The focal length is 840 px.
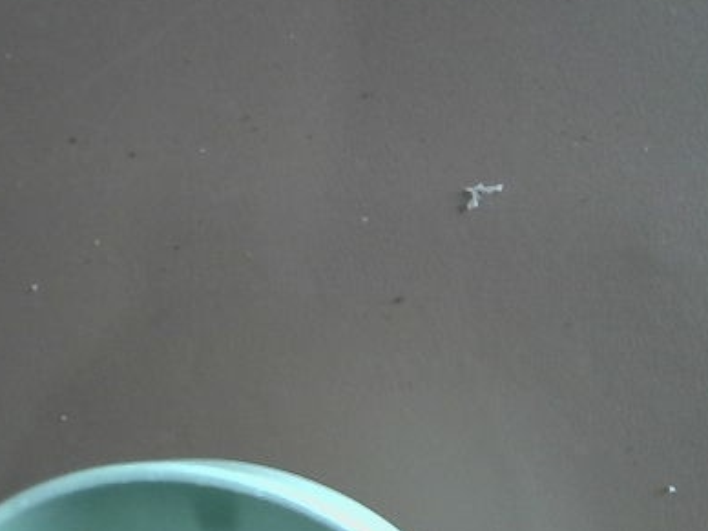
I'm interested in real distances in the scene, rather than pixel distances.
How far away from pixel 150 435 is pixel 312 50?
102 millimetres

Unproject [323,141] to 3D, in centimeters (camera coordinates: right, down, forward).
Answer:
(-0.7, -2.9, 19.8)

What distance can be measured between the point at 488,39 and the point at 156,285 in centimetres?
9.8

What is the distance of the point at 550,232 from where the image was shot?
18.9 centimetres

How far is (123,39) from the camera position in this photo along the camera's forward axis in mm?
207

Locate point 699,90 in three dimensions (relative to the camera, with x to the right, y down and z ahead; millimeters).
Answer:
(74, -38, 183)

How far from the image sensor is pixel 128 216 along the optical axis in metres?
0.208

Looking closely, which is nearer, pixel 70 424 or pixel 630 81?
pixel 630 81

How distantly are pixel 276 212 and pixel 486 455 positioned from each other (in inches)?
2.93

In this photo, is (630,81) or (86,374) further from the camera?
(86,374)

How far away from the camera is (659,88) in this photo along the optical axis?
18.4 centimetres

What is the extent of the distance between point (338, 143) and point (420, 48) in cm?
2.9

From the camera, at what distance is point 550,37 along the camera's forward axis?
188 mm

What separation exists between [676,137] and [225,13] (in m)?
0.107

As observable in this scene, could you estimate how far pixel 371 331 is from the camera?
197mm

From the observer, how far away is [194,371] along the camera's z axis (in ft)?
0.675

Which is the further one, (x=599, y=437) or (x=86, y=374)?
(x=86, y=374)

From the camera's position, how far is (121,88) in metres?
0.207

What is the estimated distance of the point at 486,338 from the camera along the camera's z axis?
192mm

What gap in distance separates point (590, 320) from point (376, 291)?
0.158 feet

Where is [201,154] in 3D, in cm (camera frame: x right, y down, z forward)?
(-3.7, -2.7, 20.4)
